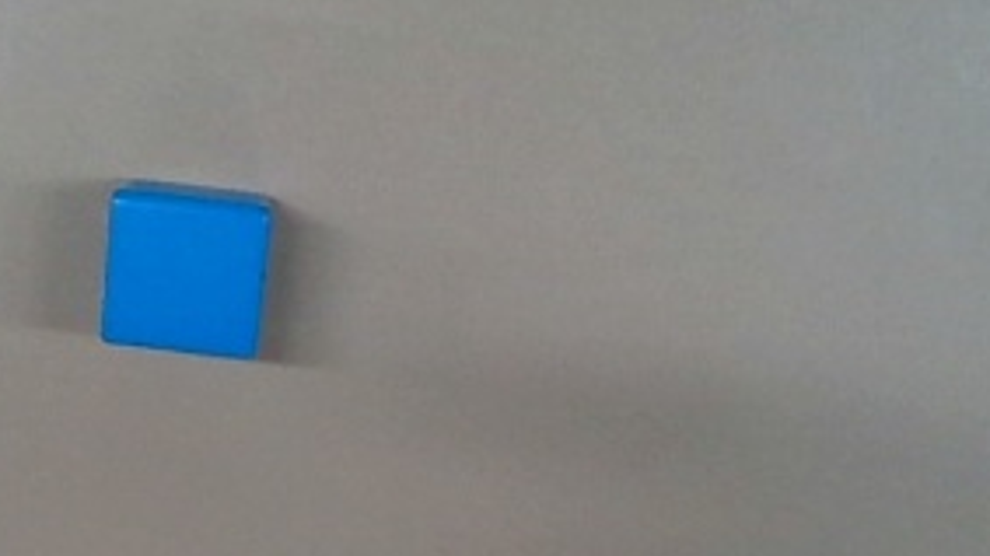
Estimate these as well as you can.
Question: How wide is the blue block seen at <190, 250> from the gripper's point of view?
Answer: Probably around 49 mm.

